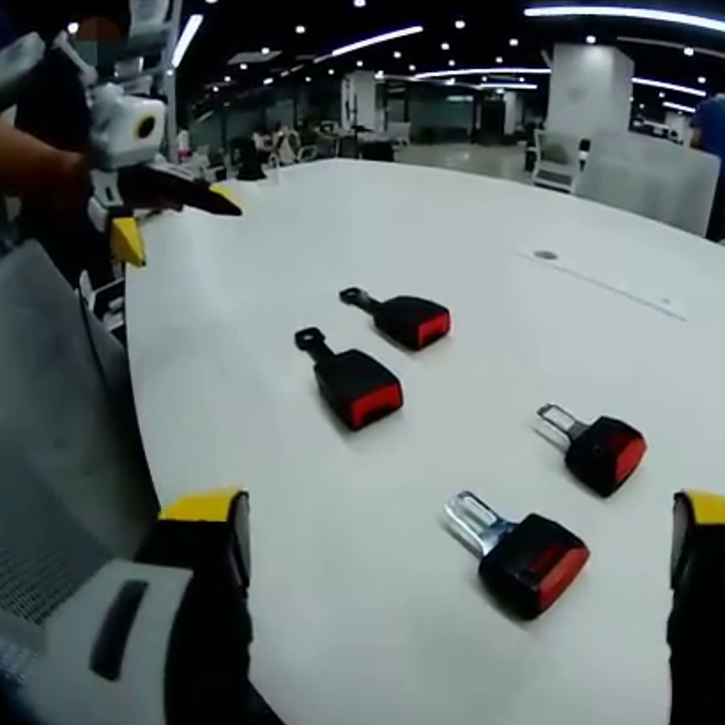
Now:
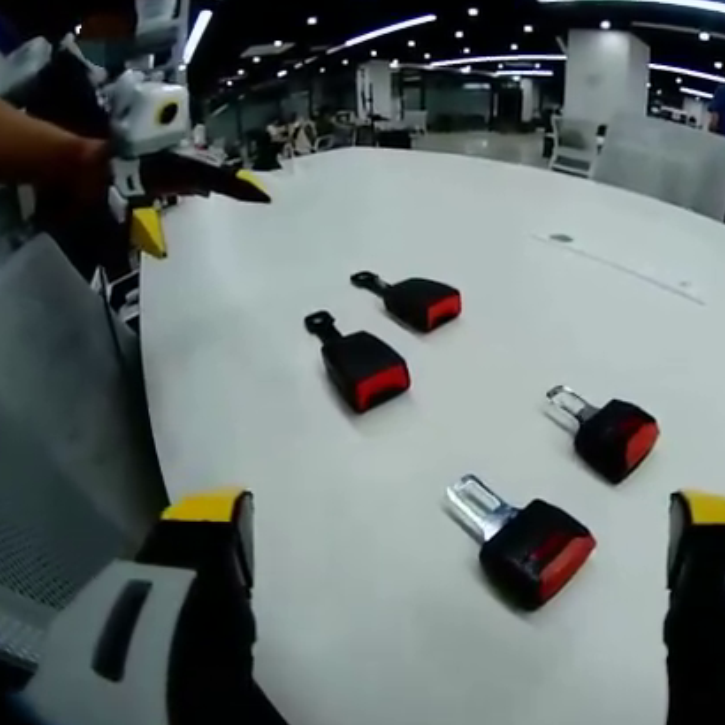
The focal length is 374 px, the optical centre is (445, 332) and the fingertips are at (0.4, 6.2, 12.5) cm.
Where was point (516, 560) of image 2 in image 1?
[515, 572]
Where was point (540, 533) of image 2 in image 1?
[537, 545]
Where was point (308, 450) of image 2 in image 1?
[302, 466]
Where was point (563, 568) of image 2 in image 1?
[560, 579]
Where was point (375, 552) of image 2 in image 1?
[374, 566]
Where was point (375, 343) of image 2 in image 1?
[367, 362]
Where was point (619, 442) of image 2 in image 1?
[609, 458]
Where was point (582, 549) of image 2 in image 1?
[577, 560]
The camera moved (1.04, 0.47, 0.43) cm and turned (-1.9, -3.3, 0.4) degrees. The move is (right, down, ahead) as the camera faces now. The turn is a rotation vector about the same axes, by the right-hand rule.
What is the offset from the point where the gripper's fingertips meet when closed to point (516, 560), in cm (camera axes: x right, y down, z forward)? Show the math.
Match in image 1: (515, 572)
Lens distortion: significant, but it mostly cancels in the depth
Without the rotation = (515, 572) rotated by (1.9, 3.3, -0.4) degrees = (538, 557)
Disparity in x = 538 - 516 = 22 px
Pixels from centre = 538 - 445 = 93 px
Depth = (focal length × move right - pixels from centre × move ahead) / disparity = (374 × 1.04 - 93 × 0.43) / 22 = (388.96 - 39.99) / 22 = 348.97 / 22 = 15.9 cm
Right of the camera ≈ 3.5 cm
Down from the camera ≈ 11.3 cm
Offset = (right, down, depth) - fingertips = (3.5, 11.3, 15.9) - (0.4, 6.2, 12.5) = (3.1, 5.1, 3.4) cm
Between the fingers? no
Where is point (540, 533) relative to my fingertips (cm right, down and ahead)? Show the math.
Match in image 1: (537, 545)
Lens distortion: too large to triangulate
Estimated depth ≈ 16.2 cm
Right of the camera ≈ 4.7 cm
Down from the camera ≈ 9.9 cm
Offset = (right, down, depth) - fingertips = (4.7, 9.9, 16.2) - (0.4, 6.2, 12.5) = (4.3, 3.7, 3.7) cm
Between the fingers? no
